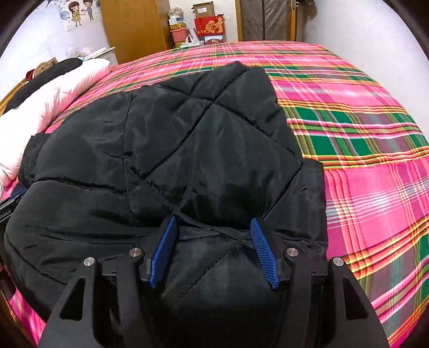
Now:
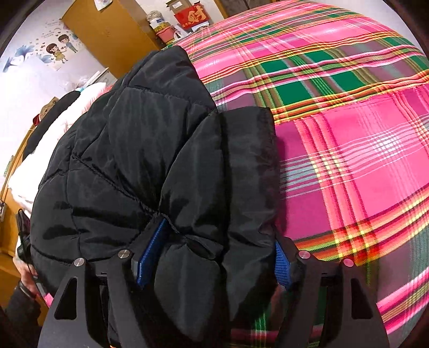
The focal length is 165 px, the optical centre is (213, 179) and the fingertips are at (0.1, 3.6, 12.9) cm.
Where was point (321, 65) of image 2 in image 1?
[343, 127]
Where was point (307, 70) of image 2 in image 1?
[333, 128]
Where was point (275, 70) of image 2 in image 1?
[308, 118]
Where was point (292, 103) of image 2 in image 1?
[322, 155]
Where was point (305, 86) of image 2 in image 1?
[331, 143]
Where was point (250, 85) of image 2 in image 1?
[288, 126]
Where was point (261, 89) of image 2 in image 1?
[297, 133]
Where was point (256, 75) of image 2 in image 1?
[292, 117]
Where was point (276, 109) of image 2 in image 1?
[310, 156]
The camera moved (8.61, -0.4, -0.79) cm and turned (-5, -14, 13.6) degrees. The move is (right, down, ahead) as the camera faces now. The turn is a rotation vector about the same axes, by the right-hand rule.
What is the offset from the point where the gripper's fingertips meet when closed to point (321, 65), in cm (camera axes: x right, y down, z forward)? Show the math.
Match in image 1: (343, 127)
Lens distortion: too large to triangulate
Estimated depth ~ 14.3 cm
Right of the camera ~ 14.4 cm
Down from the camera ~ -15.1 cm
From the fingertips = (right, down, depth) - fingertips = (14.4, -15.1, 14.3) - (0.1, 3.6, 12.9) = (14.3, -18.7, 1.4) cm
Between the fingers? no
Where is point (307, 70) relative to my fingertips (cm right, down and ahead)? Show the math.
Match in image 1: (333, 128)
Lens distortion: too large to triangulate
Estimated depth ~ 15.3 cm
Right of the camera ~ 12.3 cm
Down from the camera ~ -14.3 cm
From the fingertips = (right, down, depth) - fingertips = (12.3, -14.3, 15.3) - (0.1, 3.6, 12.9) = (12.2, -17.9, 2.4) cm
Between the fingers? no
